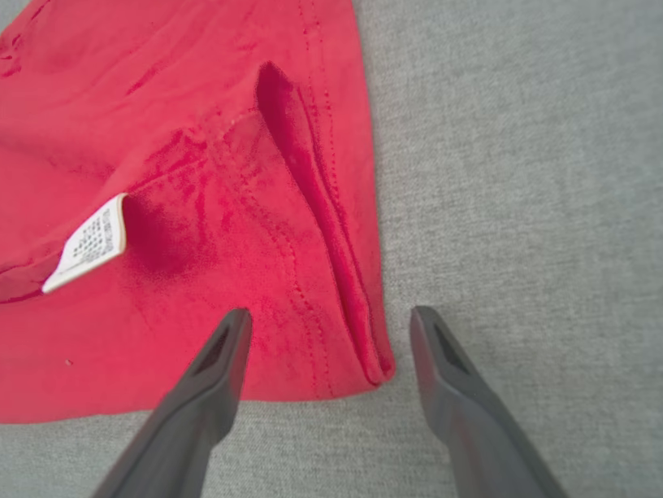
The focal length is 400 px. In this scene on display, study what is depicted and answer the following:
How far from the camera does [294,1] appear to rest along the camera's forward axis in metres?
0.145

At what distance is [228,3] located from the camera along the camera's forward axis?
0.515ft

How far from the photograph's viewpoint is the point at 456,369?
0.268ft

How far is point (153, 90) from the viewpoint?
166mm

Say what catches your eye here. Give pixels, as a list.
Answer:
- white label (89, 243)

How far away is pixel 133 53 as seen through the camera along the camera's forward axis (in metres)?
0.175

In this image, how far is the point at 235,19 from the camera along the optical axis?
155 mm

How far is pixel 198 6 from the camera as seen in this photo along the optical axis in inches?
6.45

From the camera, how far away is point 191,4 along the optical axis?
16.6cm
